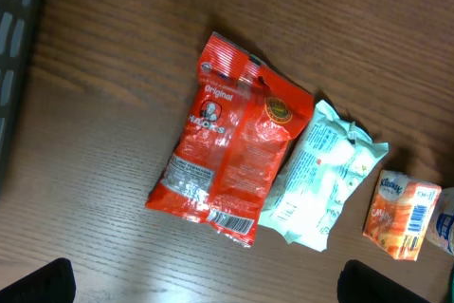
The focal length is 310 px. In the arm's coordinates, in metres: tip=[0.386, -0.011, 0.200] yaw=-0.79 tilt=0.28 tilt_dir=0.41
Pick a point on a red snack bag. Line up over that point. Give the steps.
Red snack bag: at (251, 111)
Where the gripper would land: (181, 166)
Offset right in the image ~ 0.058 m
Offset up in the image ~ 0.048 m
Image right, in the arm's axes = (cos(yaw), sin(yaw)) = (cos(-0.79), sin(-0.79)) = (0.704, -0.710)
Image up, in the arm's axes = (-sin(yaw), cos(yaw)) = (0.710, 0.704)
Move = offset right * image right + offset up * image up = 0.058 * (0.704, -0.710) + 0.048 * (0.710, 0.704) = (0.075, -0.007) m
Target = tip + move = (0.386, -0.011) + (0.075, -0.007) = (0.461, -0.018) m
Distance to move = sqrt(0.075**2 + (-0.007)**2) = 0.075 m
Already lined up (within 0.02 m)? 0.075 >= 0.02, so no
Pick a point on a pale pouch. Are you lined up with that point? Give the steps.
Pale pouch: at (335, 158)
Where the gripper would land: (181, 166)
Offset right in the image ~ 0.141 m
Offset up in the image ~ 0.006 m
Image right, in the arm's axes = (cos(yaw), sin(yaw)) = (cos(-0.79), sin(-0.79)) = (0.704, -0.710)
Image up, in the arm's axes = (-sin(yaw), cos(yaw)) = (0.710, 0.704)
Move = offset right * image right + offset up * image up = 0.141 * (0.704, -0.710) + 0.006 * (0.710, 0.704) = (0.104, -0.096) m
Target = tip + move = (0.386, -0.011) + (0.104, -0.096) = (0.490, -0.107) m
Distance to move = sqrt(0.104**2 + (-0.096)**2) = 0.142 m
Lined up (within 0.02 m)? 0.142 >= 0.02, so no
